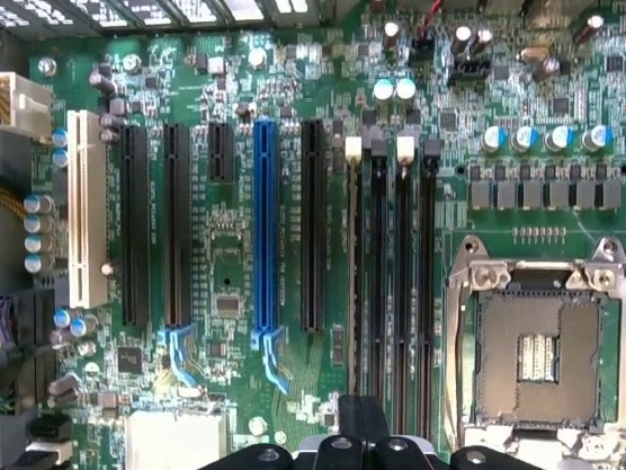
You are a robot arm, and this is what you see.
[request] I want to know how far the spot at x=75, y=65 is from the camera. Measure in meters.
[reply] about 0.210 m
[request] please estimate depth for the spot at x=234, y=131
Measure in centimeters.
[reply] about 20.2 cm
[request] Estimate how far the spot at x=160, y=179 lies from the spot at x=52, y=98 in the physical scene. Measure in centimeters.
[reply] about 6.6 cm
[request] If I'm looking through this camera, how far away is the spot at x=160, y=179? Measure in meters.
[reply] about 0.206 m
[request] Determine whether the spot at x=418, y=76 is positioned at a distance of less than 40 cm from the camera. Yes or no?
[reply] yes
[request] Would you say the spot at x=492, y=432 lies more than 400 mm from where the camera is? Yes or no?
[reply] no
